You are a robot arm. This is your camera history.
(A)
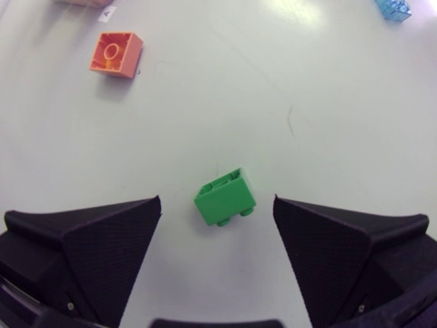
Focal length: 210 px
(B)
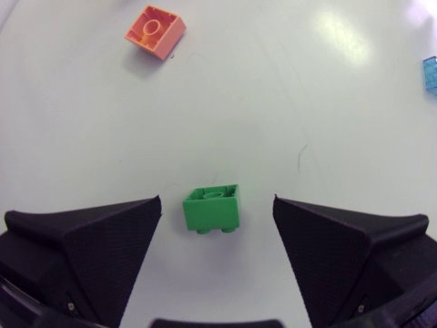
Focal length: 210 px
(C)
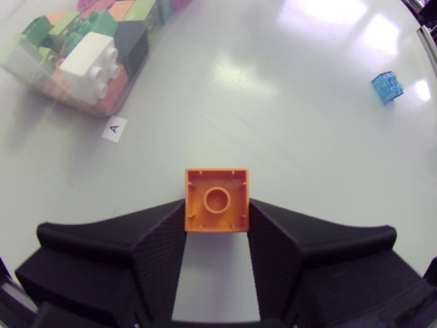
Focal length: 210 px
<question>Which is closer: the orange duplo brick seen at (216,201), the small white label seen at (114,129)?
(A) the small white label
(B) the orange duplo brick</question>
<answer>B</answer>
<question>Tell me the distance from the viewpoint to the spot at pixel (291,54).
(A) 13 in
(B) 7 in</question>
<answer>B</answer>
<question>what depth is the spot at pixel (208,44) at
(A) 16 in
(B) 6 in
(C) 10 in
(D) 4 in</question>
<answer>B</answer>
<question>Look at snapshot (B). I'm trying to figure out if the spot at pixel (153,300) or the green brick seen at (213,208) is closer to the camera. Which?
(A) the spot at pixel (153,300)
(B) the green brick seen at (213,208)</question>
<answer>B</answer>
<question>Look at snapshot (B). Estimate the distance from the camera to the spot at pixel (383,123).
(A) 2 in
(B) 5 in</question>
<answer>B</answer>
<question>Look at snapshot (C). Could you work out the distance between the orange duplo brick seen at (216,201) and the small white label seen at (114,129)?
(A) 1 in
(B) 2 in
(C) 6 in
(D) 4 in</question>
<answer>D</answer>
